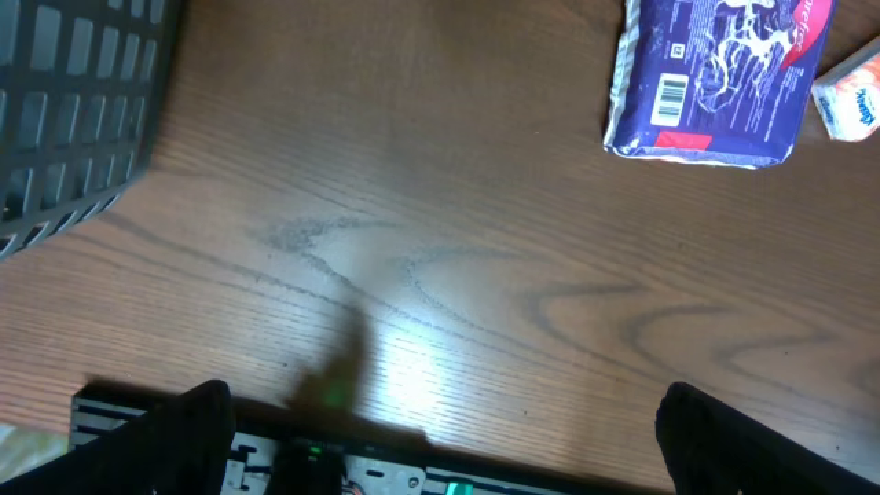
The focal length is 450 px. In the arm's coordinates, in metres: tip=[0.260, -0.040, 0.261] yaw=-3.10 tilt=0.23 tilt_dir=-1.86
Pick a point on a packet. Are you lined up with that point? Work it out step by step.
Packet: at (717, 55)
Spot straight below the gripper: (416, 210)
Gap right in the picture ≈ 0.202 m
Gap up in the picture ≈ 0.114 m
Picture right, in the arm's axes = (cos(yaw), sin(yaw)) = (cos(-3.10), sin(-3.10)) = (-0.999, -0.042)
Picture up, in the arm's axes = (-sin(yaw), cos(yaw)) = (0.042, -0.999)
Move = gap right × picture right + gap up × picture up = 0.202 × (-0.999, -0.042) + 0.114 × (0.042, -0.999) = (-0.197, -0.122) m
Target = tip + move = (0.260, -0.040) + (-0.197, -0.122) = (0.063, -0.162) m
Distance to move = √((-0.197)² + (-0.122)²) = 0.232 m
Lined up (within 0.02 m)? 0.232 ≥ 0.02, so no
